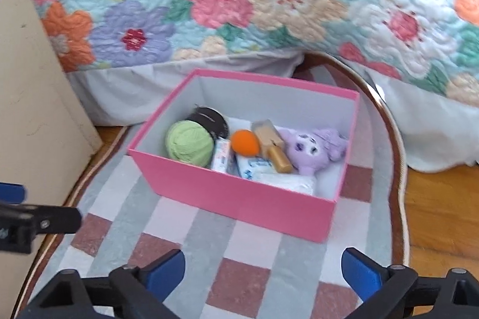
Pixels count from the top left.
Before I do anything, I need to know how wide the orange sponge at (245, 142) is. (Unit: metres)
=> about 0.044 m
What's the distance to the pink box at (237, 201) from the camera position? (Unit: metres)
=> about 0.353 m
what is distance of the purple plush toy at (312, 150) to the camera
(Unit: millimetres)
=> about 421 mm
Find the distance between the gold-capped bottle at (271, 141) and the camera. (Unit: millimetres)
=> about 417 mm
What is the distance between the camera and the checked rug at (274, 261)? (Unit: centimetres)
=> about 36.3 cm
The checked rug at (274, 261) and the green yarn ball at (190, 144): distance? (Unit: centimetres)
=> about 20.8 cm
